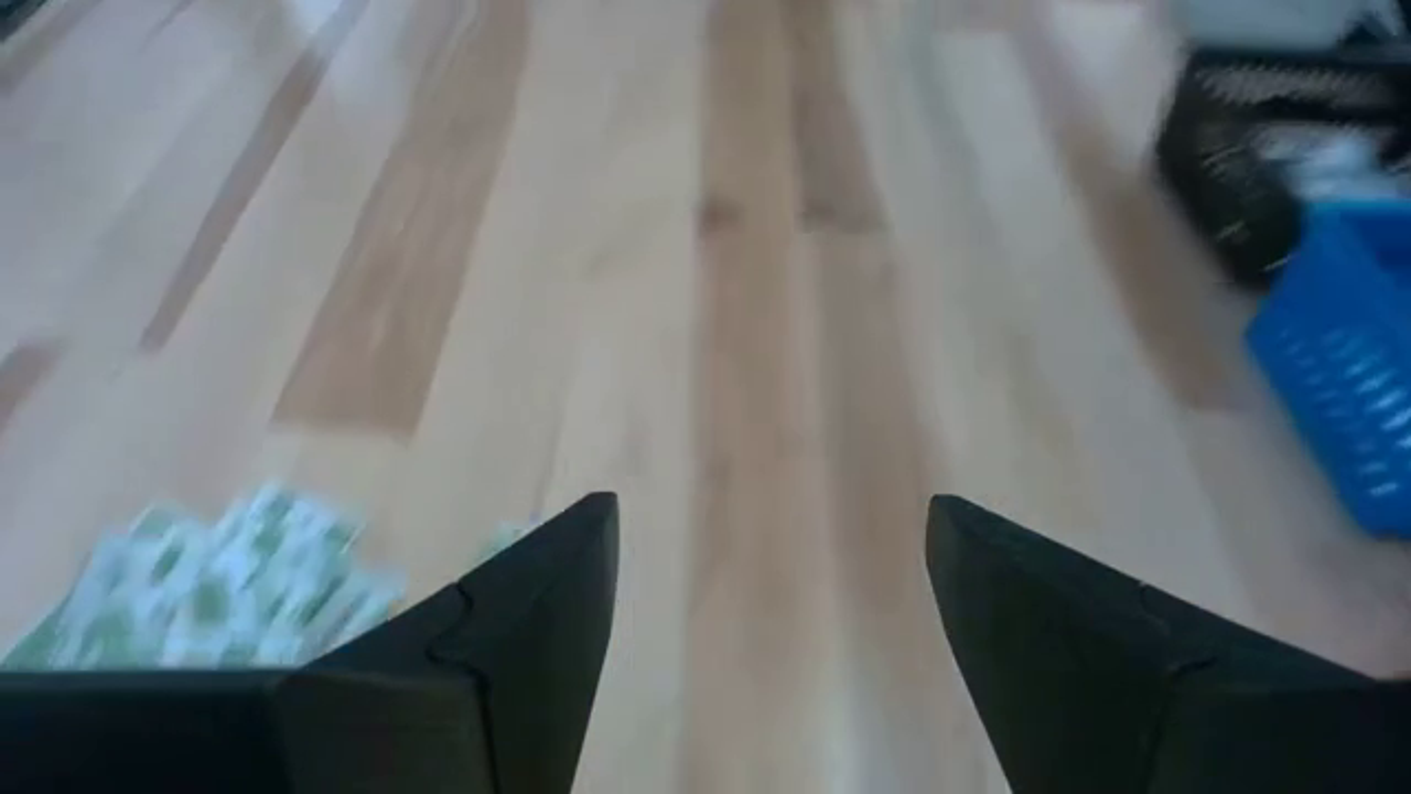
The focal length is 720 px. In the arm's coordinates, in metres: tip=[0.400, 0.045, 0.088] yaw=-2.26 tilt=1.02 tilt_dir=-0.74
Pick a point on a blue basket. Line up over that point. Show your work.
Blue basket: at (1330, 329)
Spot straight below the gripper: (713, 703)
Offset right in the picture ≈ 0.209 m
Offset up in the picture ≈ 0.117 m
Picture right, in the arm's axes = (cos(yaw), sin(yaw)) = (cos(-2.26), sin(-2.26)) = (-0.636, -0.772)
Picture up, in the arm's axes = (-sin(yaw), cos(yaw)) = (0.772, -0.636)
Move = offset right × picture right + offset up × picture up = 0.209 × (-0.636, -0.772) + 0.117 × (0.772, -0.636) = (-0.043, -0.236) m
New position = tip + move = (0.400, 0.045) + (-0.043, -0.236) = (0.357, -0.191) m
Distance to move = √((-0.043)² + (-0.236)²) = 0.240 m
Lined up to begin with (within 0.02 m)? 0.240 ≥ 0.02, so no
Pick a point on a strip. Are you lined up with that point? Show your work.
Strip: at (300, 84)
Spot straight below the gripper: (713, 703)
Offset right in the picture ≈ -0.194 m
Offset up in the picture ≈ 0.267 m
Picture right, in the arm's axes = (cos(yaw), sin(yaw)) = (cos(-2.26), sin(-2.26)) = (-0.636, -0.772)
Picture up, in the arm's axes = (-sin(yaw), cos(yaw)) = (0.772, -0.636)
Move = offset right × picture right + offset up × picture up = -0.194 × (-0.636, -0.772) + 0.267 × (0.772, -0.636) = (0.330, -0.020) m
New position = tip + move = (0.400, 0.045) + (0.330, -0.020) = (0.730, 0.025) m
Distance to move = √(0.330² + (-0.020)²) = 0.331 m
Lined up (within 0.02 m)? 0.331 ≥ 0.02, so no
